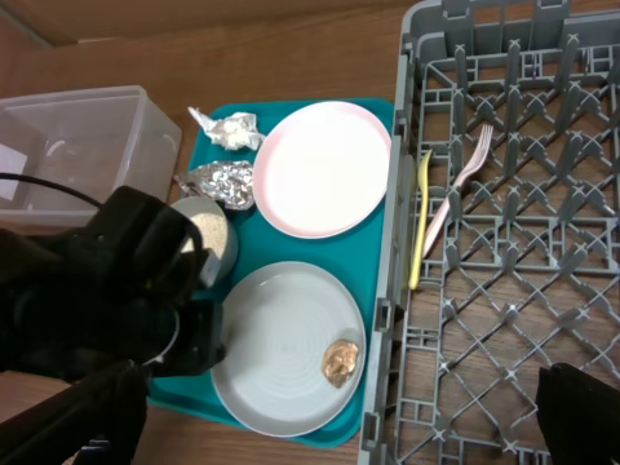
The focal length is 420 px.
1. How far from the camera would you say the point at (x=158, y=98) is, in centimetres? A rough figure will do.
About 70 cm
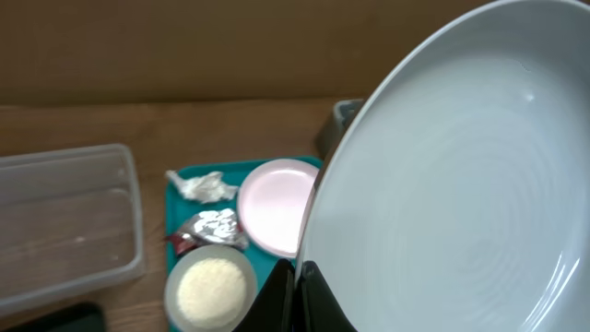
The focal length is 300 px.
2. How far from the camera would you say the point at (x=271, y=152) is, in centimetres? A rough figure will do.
About 60 cm
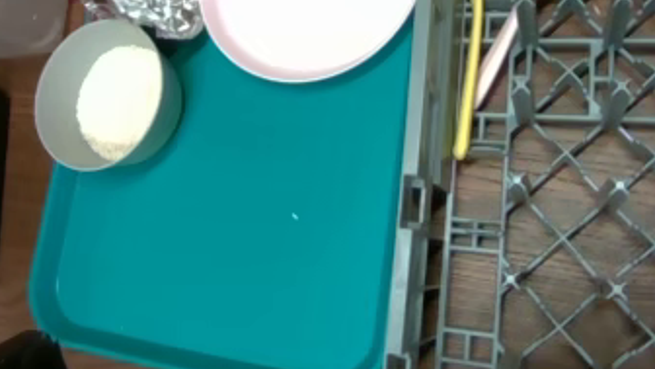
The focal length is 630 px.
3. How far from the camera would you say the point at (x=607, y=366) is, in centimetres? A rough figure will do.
About 38 cm
